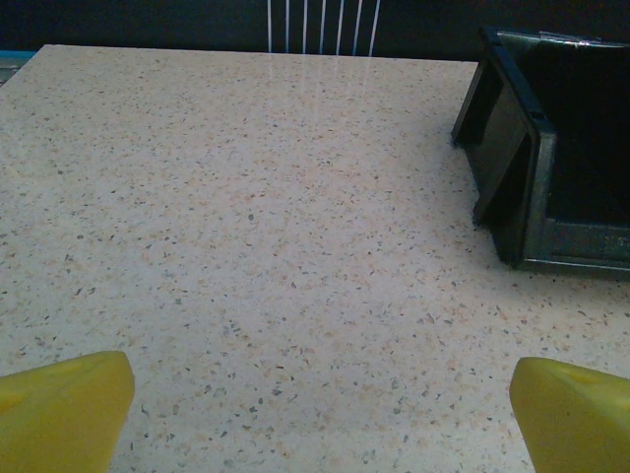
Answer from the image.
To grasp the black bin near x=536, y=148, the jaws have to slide right.
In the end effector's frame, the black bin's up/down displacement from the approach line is 2.7 cm up.
